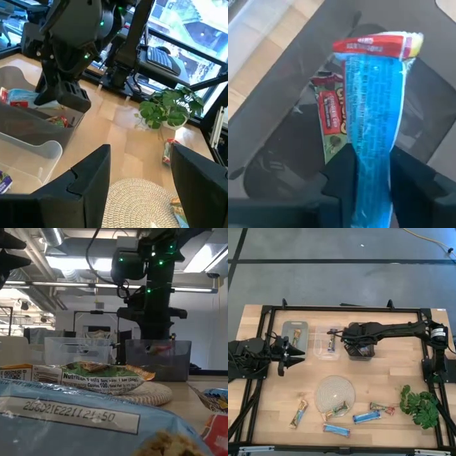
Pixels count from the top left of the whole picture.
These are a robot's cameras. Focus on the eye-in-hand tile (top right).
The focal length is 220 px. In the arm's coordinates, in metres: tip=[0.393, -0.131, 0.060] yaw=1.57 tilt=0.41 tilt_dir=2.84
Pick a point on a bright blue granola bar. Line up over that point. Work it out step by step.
Bright blue granola bar: pixel (373, 100)
Going straight down, the gripper lands at: (365, 156)
Gap right in the picture ≈ -0.001 m
Gap up in the picture ≈ 0.026 m
Picture right, in the arm's axes = (cos(yaw), sin(yaw)) = (cos(1.57), sin(1.57)) = (0.001, 1.000)
Picture up, in the arm's axes = (-sin(yaw), cos(yaw)) = (-1.000, 0.001)
Move = gap right * picture right + gap up * picture up = -0.001 * (0.001, 1.000) + 0.026 * (-1.000, 0.001) = (-0.026, -0.001) m
Goal = tip + move = (0.393, -0.131) + (-0.026, -0.001) = (0.367, -0.132) m
Length of the move = sqrt((-0.026)^2 + (-0.001)^2) = 0.026 m
Already lined up (within 0.02 m)? 0.026 >= 0.02, so no
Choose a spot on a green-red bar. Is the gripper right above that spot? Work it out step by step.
Green-red bar: pixel (329, 116)
Going straight down, the gripper lands at: (365, 156)
Gap right in the picture ≈ -0.016 m
Gap up in the picture ≈ 0.022 m
Picture right, in the arm's axes = (cos(yaw), sin(yaw)) = (cos(1.57), sin(1.57)) = (0.001, 1.000)
Picture up, in the arm's axes = (-sin(yaw), cos(yaw)) = (-1.000, 0.001)
Move = gap right * picture right + gap up * picture up = -0.016 * (0.001, 1.000) + 0.022 * (-1.000, 0.001) = (-0.022, -0.016) m
Goal = tip + move = (0.393, -0.131) + (-0.022, -0.016) = (0.371, -0.147) m
Length of the move = sqrt((-0.022)^2 + (-0.016)^2) = 0.027 m
Lined up (within 0.02 m)? 0.027 >= 0.02, so no
